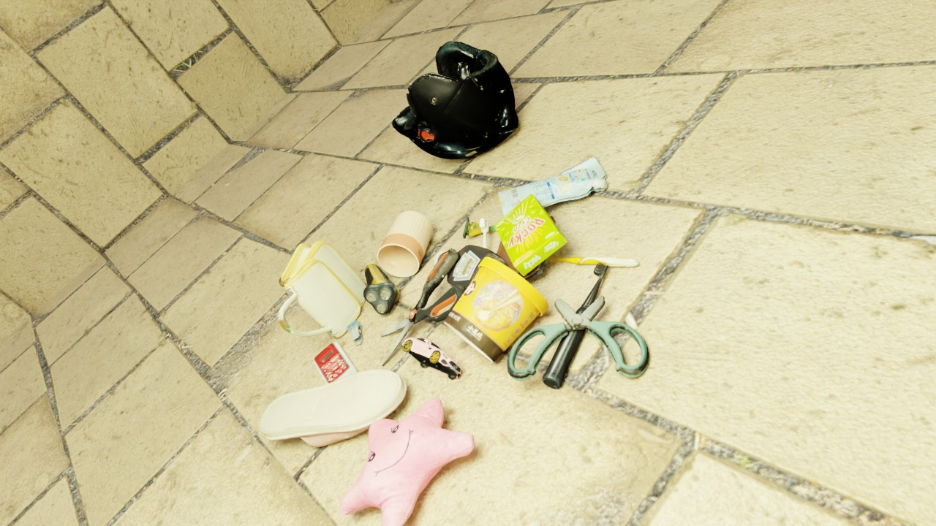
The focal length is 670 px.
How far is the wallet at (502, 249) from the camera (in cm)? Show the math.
Opposite edges: (498, 253), (554, 220)
Real span parallel to the image plane ≈ 10.6 cm
Span in pixels = √((554 - 498)² + (253 - 220)²) = 65 px
Depth = focal length · real span / span in pixels = 670 · 10.6 / 65 = 109.3 cm
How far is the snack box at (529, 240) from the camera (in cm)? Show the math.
Opposite edges: (506, 254), (551, 217)
Real span parallel to the image plane ≈ 9.1 cm
Span in pixels = √((551 - 506)² + (254 - 217)²) = 58 px
Depth = focal length · real span / span in pixels = 670 · 9.1 / 58 = 105.1 cm
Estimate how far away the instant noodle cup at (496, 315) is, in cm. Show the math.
Opposite edges: (521, 276), (466, 342)
Real span parallel to the image plane ≈ 12.5 cm
Span in pixels = √((521 - 466)² + (342 - 276)²) = 86 px
Depth = focal length · real span / span in pixels = 670 · 12.5 / 86 = 97.4 cm
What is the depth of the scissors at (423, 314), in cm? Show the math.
Opposite edges: (454, 250), (384, 364)
Real span parallel to the image plane ≈ 21.9 cm
Span in pixels = √((454 - 384)² + (364 - 250)²) = 134 px
Depth = focal length · real span / span in pixels = 670 · 21.9 / 134 = 109.5 cm
